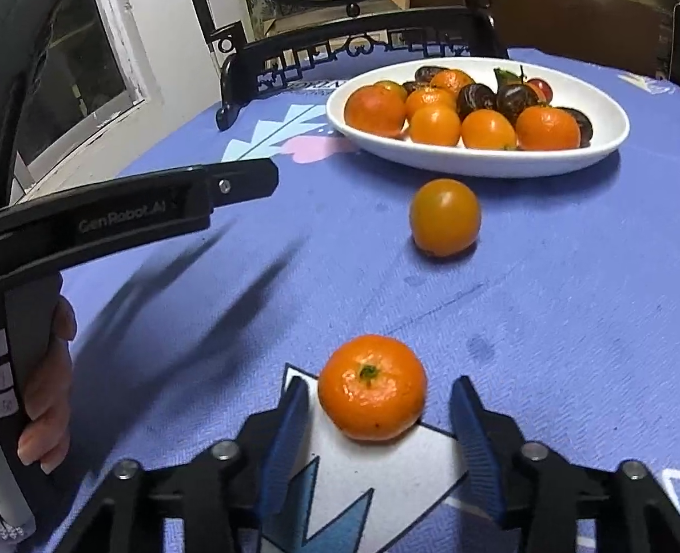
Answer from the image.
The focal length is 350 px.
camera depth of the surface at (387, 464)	11 cm.
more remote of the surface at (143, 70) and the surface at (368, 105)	The surface at (143, 70).
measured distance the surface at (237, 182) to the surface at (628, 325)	18 cm.
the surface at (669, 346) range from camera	10 cm.
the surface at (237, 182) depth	14 cm.
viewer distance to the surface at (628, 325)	12 cm.
